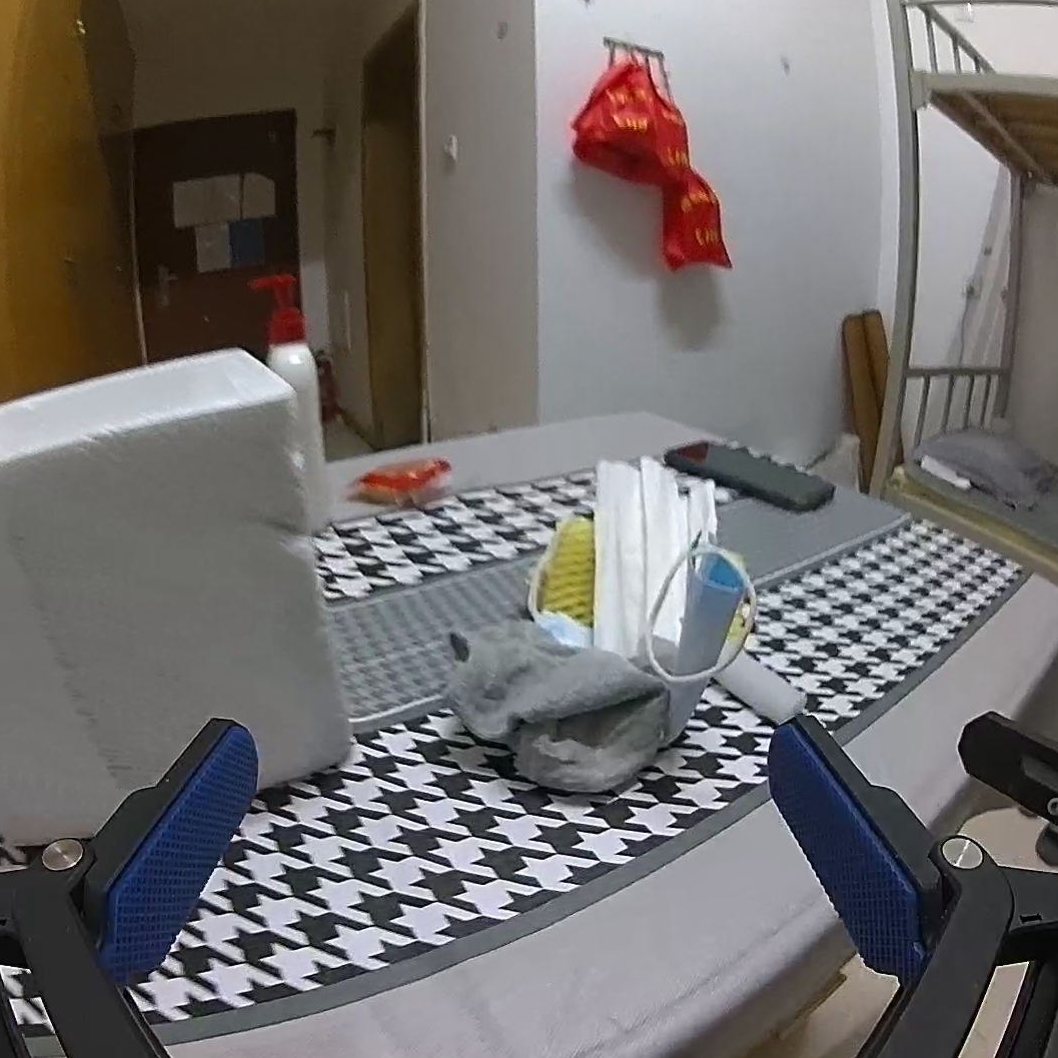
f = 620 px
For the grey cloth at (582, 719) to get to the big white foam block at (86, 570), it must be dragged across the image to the left.
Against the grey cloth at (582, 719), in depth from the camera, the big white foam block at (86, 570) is closer.
